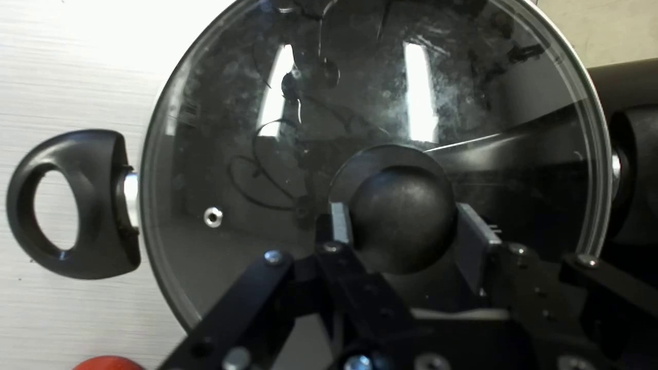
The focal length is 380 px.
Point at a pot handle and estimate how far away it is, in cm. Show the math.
Pixel: (103, 159)
Endpoints: (63, 134), (78, 278)
Span in pixels = sqrt((78 - 63)^2 + (278 - 134)^2) = 145 px
True span ≈ 7.8 cm
Depth = focal length * true span / span in pixels = 380 * 7.8 / 145 = 20.4 cm
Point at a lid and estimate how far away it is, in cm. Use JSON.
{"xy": [241, 175], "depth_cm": 20.2}
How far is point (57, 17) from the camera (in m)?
0.28
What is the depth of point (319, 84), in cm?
19.7
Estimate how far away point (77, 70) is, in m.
0.29
